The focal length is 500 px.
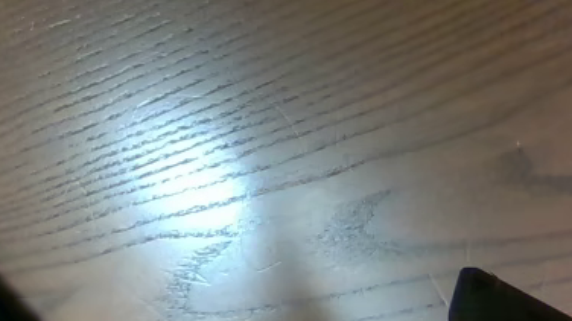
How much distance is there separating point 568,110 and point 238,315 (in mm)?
175

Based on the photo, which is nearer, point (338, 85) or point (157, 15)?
point (157, 15)

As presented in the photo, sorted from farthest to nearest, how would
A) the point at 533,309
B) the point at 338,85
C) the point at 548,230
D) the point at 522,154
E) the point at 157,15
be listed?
the point at 548,230 > the point at 522,154 > the point at 338,85 > the point at 157,15 > the point at 533,309

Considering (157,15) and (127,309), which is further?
(127,309)

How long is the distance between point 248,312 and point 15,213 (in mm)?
125

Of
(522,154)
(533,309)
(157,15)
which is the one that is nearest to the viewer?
(533,309)

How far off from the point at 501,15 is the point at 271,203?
0.385 ft

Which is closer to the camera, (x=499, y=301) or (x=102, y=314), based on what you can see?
(x=499, y=301)

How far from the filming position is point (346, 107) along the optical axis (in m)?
0.207

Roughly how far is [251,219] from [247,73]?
7.0 cm

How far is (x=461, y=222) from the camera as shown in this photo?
0.242 m

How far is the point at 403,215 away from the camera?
0.778 feet

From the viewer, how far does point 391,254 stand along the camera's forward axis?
0.247 m

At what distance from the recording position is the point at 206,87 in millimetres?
196

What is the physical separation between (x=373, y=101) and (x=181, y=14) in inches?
3.32

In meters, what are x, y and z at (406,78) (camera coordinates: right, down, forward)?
(0.047, -0.033, 0.204)

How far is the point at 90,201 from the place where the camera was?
0.215 m

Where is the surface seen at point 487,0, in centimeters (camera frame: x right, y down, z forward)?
(7.3, -5.9, 19.3)

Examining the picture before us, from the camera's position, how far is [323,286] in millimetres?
253

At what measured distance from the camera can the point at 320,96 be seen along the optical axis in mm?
204

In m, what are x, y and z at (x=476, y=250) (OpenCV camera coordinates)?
(0.088, 0.042, 0.252)

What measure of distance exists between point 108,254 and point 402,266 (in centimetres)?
14.1

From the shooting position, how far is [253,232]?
23.2 centimetres
